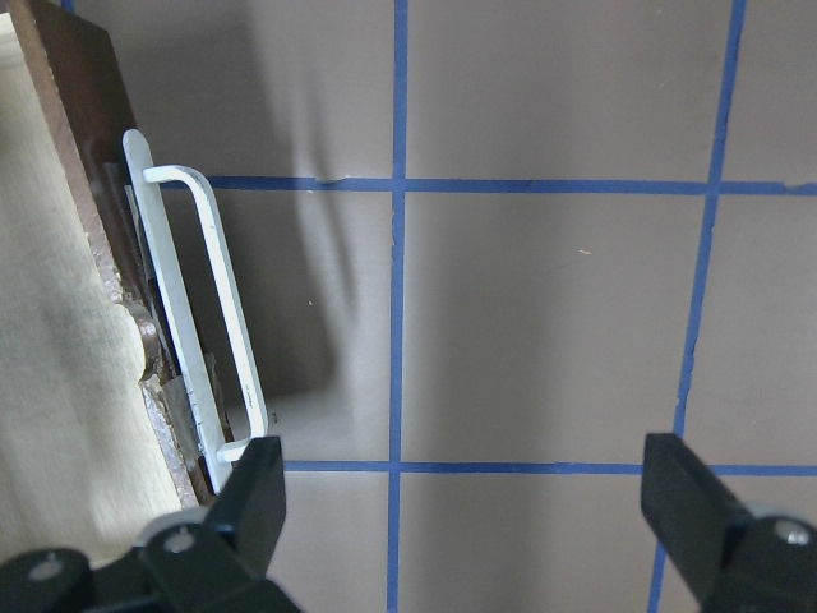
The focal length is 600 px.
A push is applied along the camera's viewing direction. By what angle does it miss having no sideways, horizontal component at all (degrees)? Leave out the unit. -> 15
